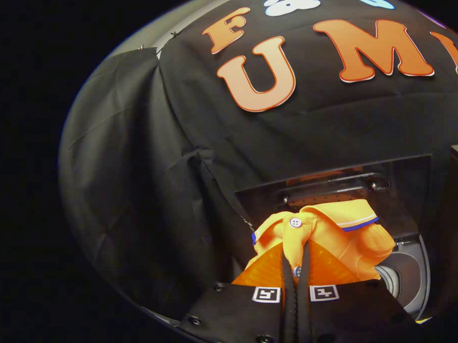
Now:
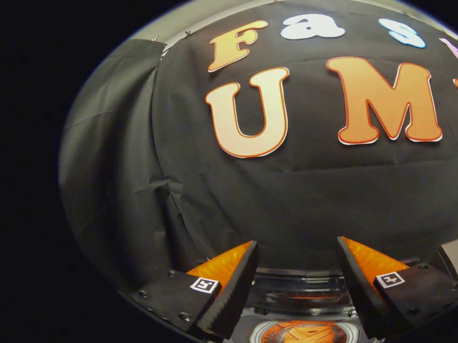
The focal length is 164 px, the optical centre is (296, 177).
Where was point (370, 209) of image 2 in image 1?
[386, 140]
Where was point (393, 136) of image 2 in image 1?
[387, 72]
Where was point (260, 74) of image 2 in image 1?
[260, 45]
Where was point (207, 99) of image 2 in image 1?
[219, 74]
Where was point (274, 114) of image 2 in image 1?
[281, 70]
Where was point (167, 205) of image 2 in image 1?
[201, 172]
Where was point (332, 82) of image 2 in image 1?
[322, 39]
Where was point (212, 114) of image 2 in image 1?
[226, 84]
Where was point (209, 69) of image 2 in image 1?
[212, 52]
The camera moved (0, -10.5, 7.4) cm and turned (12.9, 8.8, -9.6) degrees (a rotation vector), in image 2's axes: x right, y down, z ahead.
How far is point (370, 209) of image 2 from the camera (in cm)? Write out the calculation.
In image 1: (386, 140)
Lens distortion: too large to triangulate
Estimated depth ≈ 51.4 cm
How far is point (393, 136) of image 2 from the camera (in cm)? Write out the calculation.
In image 1: (387, 72)
Lens distortion: too large to triangulate
Estimated depth ≈ 41.8 cm
